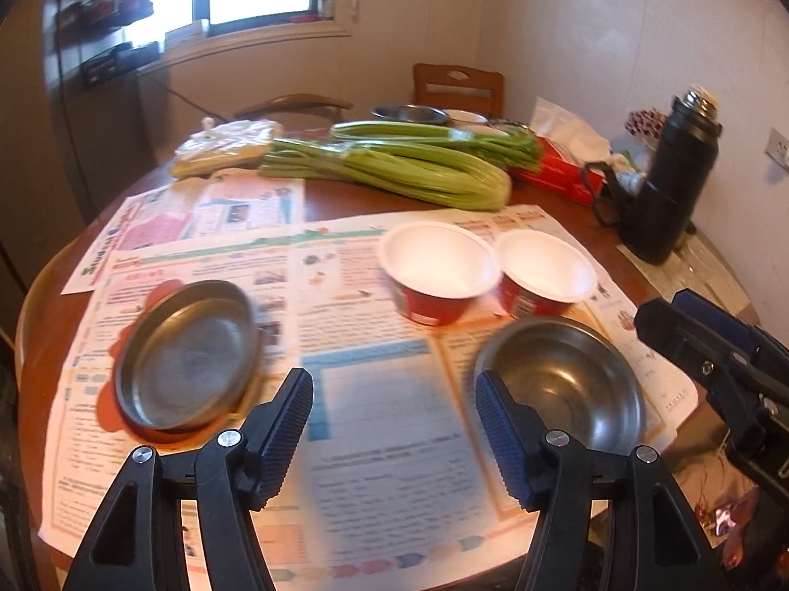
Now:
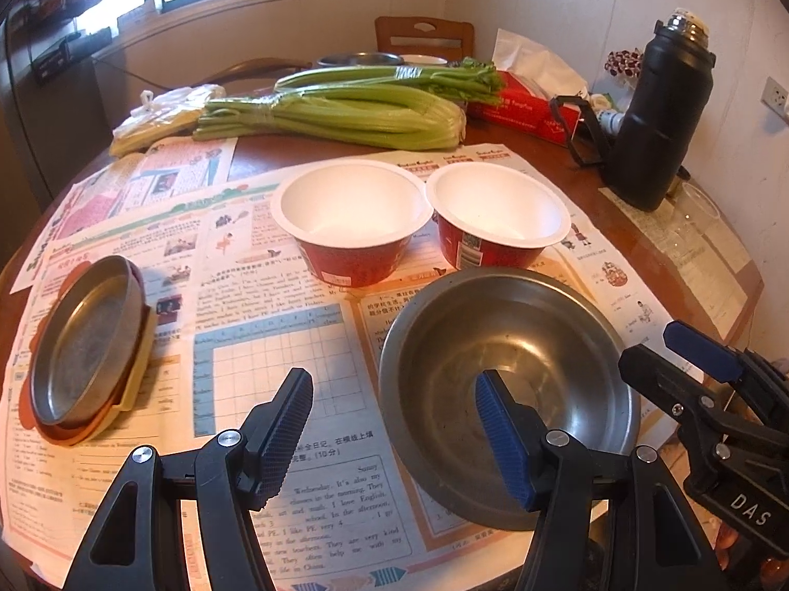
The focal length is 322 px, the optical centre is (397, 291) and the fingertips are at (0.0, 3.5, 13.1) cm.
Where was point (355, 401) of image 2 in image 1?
[443, 412]
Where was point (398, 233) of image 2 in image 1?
[474, 287]
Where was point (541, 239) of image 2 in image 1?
[576, 296]
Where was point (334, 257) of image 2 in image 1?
[425, 302]
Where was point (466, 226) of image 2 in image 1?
[523, 283]
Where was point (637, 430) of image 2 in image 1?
[643, 438]
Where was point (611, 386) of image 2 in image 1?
[625, 406]
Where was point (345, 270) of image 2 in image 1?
[434, 313]
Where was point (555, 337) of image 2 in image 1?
[584, 369]
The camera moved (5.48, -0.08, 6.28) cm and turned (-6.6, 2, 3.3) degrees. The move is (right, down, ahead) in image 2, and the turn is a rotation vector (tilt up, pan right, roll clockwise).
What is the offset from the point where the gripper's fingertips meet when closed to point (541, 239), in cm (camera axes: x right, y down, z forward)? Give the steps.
In image 1: (576, 296)
Lens distortion: too large to triangulate
Depth by eye ≈ 18.5 cm
Right of the camera ≈ 9.0 cm
Down from the camera ≈ -3.3 cm
Offset = (right, down, depth) - fingertips = (9.0, -3.3, 18.5) - (0.0, 3.5, 13.1) = (9.0, -6.8, 5.4) cm
Between the fingers? no
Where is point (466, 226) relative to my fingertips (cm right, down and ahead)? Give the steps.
In image 1: (523, 283)
Lens distortion: too large to triangulate
Depth by eye ≈ 18.9 cm
Right of the camera ≈ 4.2 cm
Down from the camera ≈ -4.0 cm
Offset = (right, down, depth) - fingertips = (4.2, -4.0, 18.9) - (0.0, 3.5, 13.1) = (4.2, -7.5, 5.8) cm
Between the fingers? no
